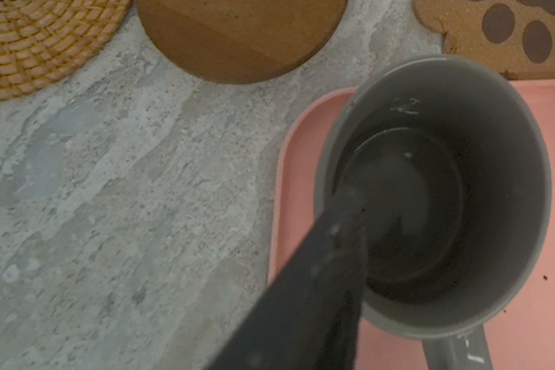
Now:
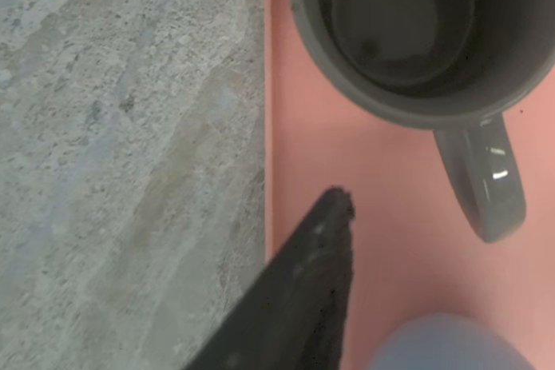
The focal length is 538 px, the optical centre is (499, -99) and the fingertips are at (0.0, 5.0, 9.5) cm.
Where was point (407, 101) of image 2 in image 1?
[396, 307]
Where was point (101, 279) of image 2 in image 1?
out of view
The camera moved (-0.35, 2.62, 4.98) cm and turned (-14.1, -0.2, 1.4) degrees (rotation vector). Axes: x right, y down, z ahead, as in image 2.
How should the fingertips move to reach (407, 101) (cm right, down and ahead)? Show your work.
Same point in image 1: (396, 307)
Lens distortion: small, but non-square pixels can throw off triangulation
Estimated depth ≈ 14.7 cm
Right of the camera ≈ -2.5 cm
Down from the camera ≈ 5.1 cm
From the fingertips = (right, down, depth) - fingertips = (-2.5, 5.1, 14.7) - (0.0, 5.0, 9.5) = (-2.5, 0.1, 5.2) cm
Would closing now pinch that exact spot? no
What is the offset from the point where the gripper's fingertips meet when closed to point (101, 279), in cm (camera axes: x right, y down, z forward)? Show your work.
Same point in image 1: out of view, so can't triangulate
Estimated depth ≈ 19.7 cm
Right of the camera ≈ -14.6 cm
Down from the camera ≈ 13.0 cm
From the fingertips = (right, down, depth) - fingertips = (-14.6, 13.0, 19.7) - (0.0, 5.0, 9.5) = (-14.6, 8.0, 10.2) cm
Would closing now pinch that exact spot? no
